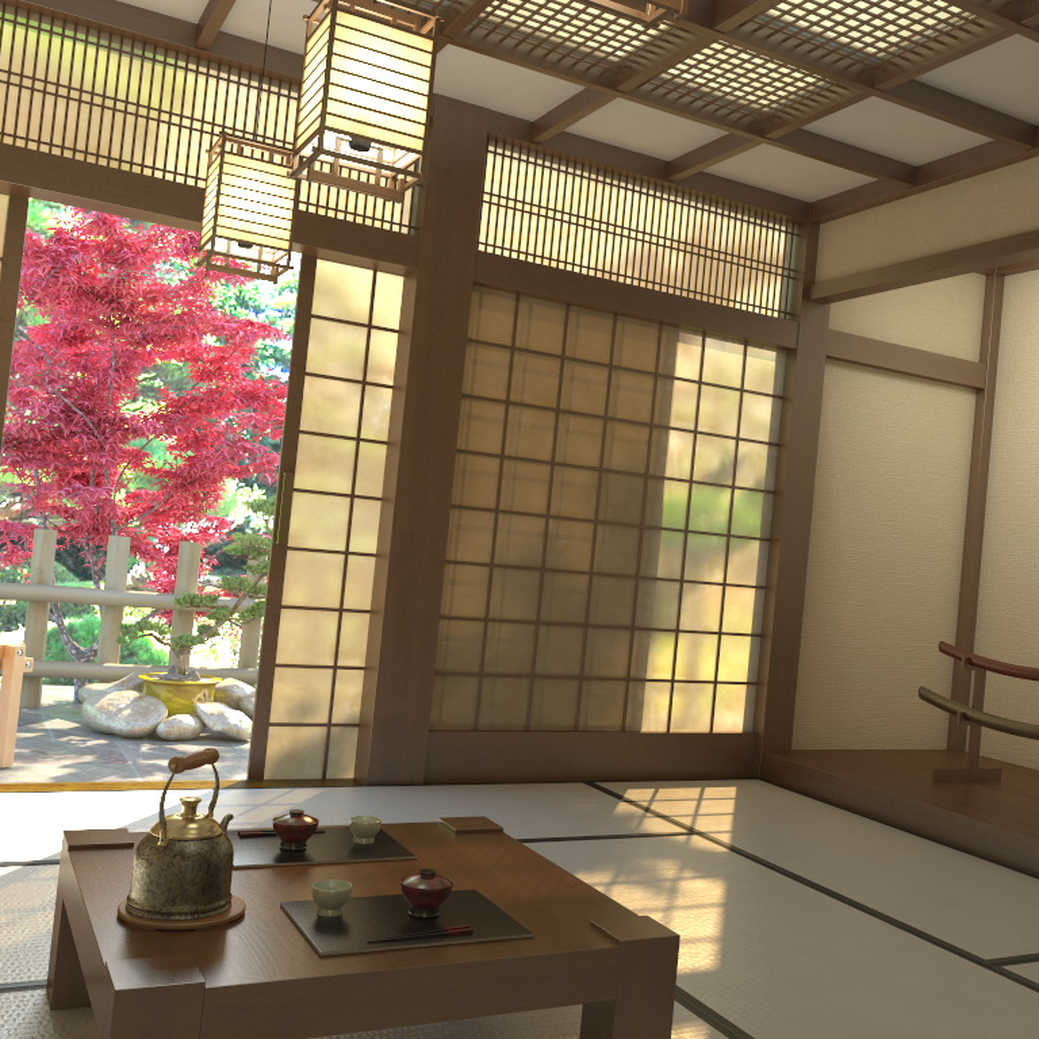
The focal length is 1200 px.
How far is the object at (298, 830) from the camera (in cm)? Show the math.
Opposite edges: (272, 824), (318, 824)
Actual span: about 10.3 cm
Span in the image = 318 - 272 = 46 px
Distance = focal length * actual span / span in the image = 1200 * 10.3 / 46 = 268.7 cm
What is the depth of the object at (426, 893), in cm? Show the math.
Opposite edges: (401, 889), (452, 889)
Actual span: about 9.8 cm
Span in the image = 452 - 401 = 51 px
Distance = focal length * actual span / span in the image = 1200 * 9.8 / 51 = 230.6 cm
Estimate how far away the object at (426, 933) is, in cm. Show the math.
Opposite edges: (369, 939), (472, 930)
Actual span: about 18.8 cm
Span in the image = sqrt((472 - 369)^2 + (939 - 930)^2) = 103 px
Distance = focal length * actual span / span in the image = 1200 * 18.8 / 103 = 219.0 cm
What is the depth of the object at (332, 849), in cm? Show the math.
Opposite edges: (232, 860), (411, 851)
Actual span: about 41.0 cm
Span in the image = sqrt((411 - 232)^2 + (860 - 851)^2) = 179 px
Distance = focal length * actual span / span in the image = 1200 * 41.0 / 179 = 274.9 cm
